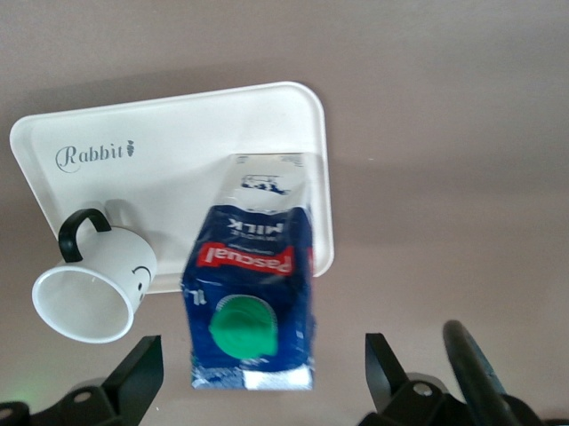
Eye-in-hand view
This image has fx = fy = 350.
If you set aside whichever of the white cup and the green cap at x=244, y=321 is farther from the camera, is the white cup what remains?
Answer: No
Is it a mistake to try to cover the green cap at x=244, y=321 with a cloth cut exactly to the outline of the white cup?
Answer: No
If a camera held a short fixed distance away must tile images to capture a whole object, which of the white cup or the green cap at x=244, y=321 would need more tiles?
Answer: The white cup
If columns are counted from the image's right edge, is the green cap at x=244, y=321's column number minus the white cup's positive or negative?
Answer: Negative
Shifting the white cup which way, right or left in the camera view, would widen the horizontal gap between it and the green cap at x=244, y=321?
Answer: Left
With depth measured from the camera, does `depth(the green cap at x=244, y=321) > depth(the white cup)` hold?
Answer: No
